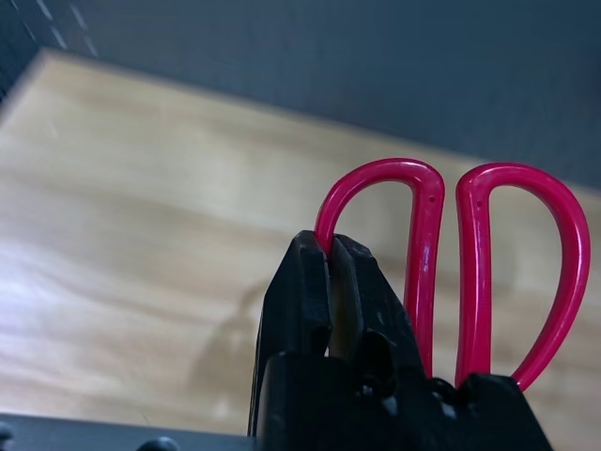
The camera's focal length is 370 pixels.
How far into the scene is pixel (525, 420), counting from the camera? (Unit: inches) Depth: 2.5 in.
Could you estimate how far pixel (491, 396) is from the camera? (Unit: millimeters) 66 mm.
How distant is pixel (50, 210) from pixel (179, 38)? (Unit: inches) Looks like 5.7 in.
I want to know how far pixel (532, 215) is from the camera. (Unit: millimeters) The camera is 265 mm from pixel (532, 215).
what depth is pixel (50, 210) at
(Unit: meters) About 0.253 m.
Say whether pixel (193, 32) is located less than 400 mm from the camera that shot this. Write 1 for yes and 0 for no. 1
